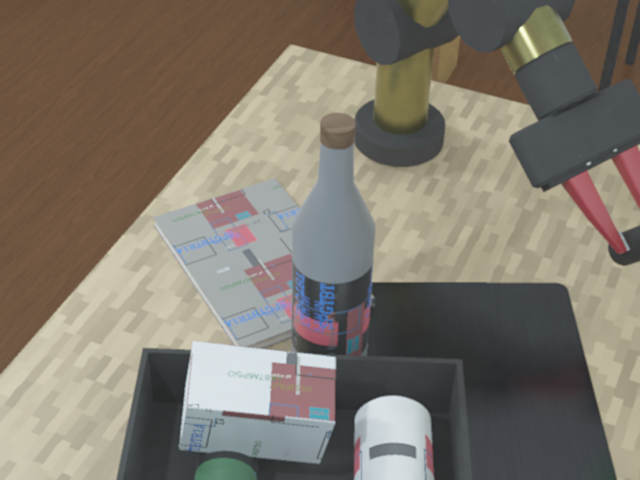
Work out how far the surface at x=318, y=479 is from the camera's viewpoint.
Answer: 103.9 centimetres
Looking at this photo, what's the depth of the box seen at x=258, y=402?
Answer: 95.2 centimetres
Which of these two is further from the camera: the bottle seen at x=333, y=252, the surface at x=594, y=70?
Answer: The surface at x=594, y=70
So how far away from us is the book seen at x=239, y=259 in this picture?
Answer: 124.6 centimetres
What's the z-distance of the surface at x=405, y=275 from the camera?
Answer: 125.3 centimetres
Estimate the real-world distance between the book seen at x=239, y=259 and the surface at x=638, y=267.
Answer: 44.8 centimetres
